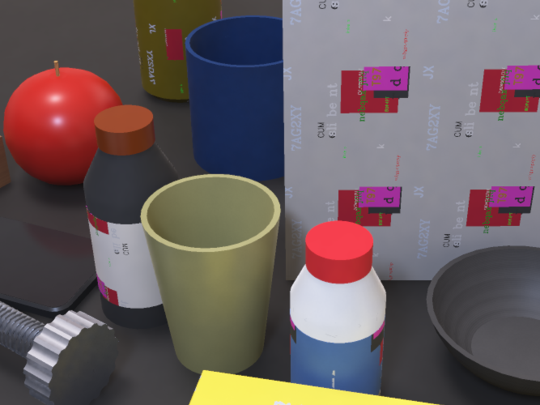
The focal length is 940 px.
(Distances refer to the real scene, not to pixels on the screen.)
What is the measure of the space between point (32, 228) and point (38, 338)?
0.156m

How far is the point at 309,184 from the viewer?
517 millimetres

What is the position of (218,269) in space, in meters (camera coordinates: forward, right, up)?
(0.439, -0.024, -0.031)

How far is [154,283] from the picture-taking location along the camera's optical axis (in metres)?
0.506

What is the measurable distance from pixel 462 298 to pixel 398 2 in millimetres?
165

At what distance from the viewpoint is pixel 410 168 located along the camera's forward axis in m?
0.509

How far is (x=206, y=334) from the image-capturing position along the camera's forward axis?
0.468m

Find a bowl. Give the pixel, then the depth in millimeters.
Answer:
(531, 319), 515 millimeters

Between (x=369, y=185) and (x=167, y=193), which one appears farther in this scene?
(x=369, y=185)

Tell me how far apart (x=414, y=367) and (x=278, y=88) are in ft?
0.704

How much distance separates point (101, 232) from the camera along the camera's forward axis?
0.491 metres

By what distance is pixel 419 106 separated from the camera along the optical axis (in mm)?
489

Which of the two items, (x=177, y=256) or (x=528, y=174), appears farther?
(x=528, y=174)

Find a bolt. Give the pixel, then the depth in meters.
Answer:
[53, 350], 0.443 meters

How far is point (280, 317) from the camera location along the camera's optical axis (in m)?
0.527

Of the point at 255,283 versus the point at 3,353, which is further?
the point at 3,353

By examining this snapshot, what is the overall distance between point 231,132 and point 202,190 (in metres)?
0.146

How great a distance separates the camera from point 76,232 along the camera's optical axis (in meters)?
0.600

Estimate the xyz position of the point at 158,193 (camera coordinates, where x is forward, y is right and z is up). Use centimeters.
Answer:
(47.4, -5.7, 0.4)

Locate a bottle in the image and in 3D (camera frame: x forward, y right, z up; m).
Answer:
(338, 312), at (0.413, 0.030, -0.048)

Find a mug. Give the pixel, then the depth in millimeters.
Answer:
(237, 96), 613 millimeters
